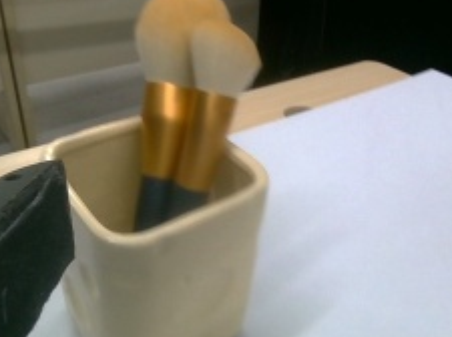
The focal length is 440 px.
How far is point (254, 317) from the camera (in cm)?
25.6
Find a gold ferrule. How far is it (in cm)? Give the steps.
Pixel: (213, 107)
Endpoints: (193, 190), (216, 94)
Apparent size = √((216 - 193)² + (190 - 94)²) = 99 px
Physical size ≈ 4.6 cm
Depth = focal length × physical size / apparent size = 440 × 4.6 / 99 = 20.4 cm
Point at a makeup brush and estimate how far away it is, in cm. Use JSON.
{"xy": [183, 3], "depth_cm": 20.1}
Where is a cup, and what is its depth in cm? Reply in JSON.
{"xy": [157, 281], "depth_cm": 16.6}
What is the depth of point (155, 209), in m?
0.209
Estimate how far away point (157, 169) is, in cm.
20.9
